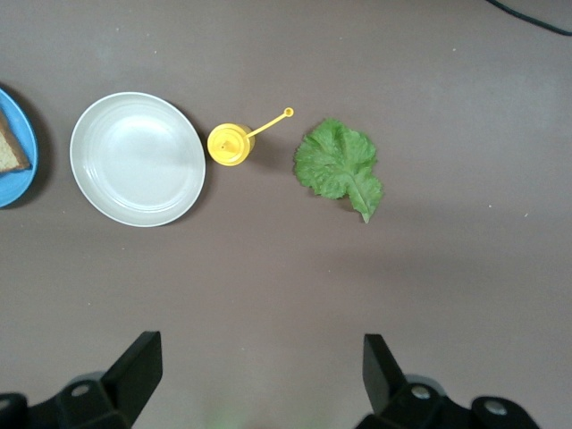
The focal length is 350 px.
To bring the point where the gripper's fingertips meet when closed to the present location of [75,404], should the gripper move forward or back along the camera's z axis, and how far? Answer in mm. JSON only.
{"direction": "back", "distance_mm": 65}

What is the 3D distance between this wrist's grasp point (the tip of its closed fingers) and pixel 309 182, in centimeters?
39.4

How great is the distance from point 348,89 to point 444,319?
1.417ft

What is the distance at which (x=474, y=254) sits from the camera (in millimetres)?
584

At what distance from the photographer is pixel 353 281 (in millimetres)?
593

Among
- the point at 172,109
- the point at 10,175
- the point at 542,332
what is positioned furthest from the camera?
the point at 542,332

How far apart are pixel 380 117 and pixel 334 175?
112mm

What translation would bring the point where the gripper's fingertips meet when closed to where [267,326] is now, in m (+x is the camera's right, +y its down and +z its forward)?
(-0.026, 0.137, 0.450)

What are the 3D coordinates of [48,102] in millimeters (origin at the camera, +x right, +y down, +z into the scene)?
(-356, -169, 509)

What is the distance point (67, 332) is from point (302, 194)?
484 mm

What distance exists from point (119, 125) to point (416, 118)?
17.62 inches

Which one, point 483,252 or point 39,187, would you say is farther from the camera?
point 483,252

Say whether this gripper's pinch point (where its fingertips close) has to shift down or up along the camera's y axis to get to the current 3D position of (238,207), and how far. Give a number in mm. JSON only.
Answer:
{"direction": "up", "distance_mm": 73}

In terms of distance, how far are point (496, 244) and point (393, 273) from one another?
17.9 centimetres

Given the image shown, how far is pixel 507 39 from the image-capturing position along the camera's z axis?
497 millimetres

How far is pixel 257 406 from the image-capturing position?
661mm

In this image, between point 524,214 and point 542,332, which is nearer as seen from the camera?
point 524,214

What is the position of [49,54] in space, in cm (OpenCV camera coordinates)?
(-34.3, -23.3, 49.2)

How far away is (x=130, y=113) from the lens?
50.5 centimetres

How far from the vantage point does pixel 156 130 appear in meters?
0.516

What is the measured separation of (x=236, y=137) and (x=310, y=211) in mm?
216

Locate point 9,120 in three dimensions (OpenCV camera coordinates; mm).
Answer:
(-415, -143, 511)

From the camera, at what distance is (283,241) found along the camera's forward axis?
1.876 ft

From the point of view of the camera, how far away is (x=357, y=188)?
53.4 centimetres

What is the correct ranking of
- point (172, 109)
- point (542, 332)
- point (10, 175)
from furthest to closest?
point (542, 332) → point (10, 175) → point (172, 109)

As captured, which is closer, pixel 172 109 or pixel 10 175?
pixel 172 109

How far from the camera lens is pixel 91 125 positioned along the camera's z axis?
50.2 cm
